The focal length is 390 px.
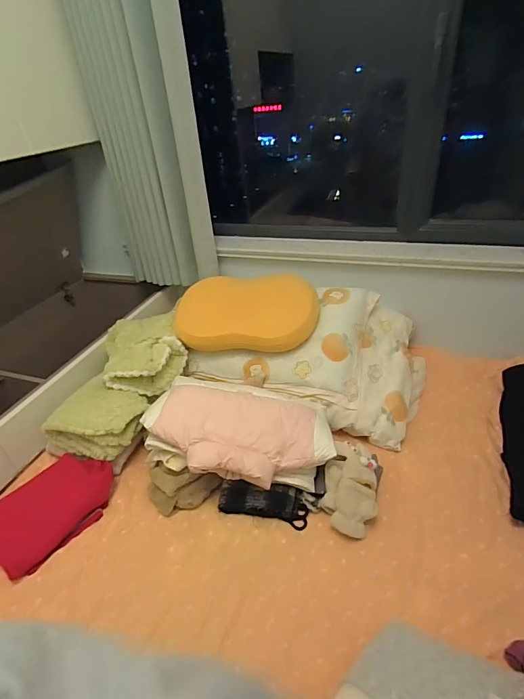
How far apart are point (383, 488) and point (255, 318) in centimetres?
64.7

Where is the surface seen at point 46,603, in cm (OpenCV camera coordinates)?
(-49.4, 58.2, 89.1)

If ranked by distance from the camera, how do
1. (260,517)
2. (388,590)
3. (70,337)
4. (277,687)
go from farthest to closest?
1. (70,337)
2. (260,517)
3. (388,590)
4. (277,687)

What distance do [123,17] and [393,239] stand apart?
110.1 cm

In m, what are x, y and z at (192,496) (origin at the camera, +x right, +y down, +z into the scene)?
(-0.191, 0.403, 1.070)

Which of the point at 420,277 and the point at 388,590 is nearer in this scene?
the point at 388,590

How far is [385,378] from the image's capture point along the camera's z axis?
1.258 m

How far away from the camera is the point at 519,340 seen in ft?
4.465

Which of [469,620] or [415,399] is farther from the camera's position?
[415,399]

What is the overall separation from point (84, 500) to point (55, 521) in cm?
8.3

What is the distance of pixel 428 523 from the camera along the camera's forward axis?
990 millimetres

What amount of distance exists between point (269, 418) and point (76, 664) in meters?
0.716

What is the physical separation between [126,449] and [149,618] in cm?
44.4

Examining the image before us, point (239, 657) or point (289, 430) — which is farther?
point (289, 430)

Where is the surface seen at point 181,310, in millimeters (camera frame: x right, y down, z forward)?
(-281, -136, 1362)

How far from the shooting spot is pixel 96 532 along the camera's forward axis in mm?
1030

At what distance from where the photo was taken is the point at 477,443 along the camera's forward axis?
1157mm

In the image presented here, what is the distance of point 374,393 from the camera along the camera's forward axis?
3.979ft

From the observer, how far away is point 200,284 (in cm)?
136.3

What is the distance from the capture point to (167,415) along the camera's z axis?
3.421ft

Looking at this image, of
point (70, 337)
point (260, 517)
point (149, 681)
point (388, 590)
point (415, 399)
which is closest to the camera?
point (149, 681)

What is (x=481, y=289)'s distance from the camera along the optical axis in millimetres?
1328

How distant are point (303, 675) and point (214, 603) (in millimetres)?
234
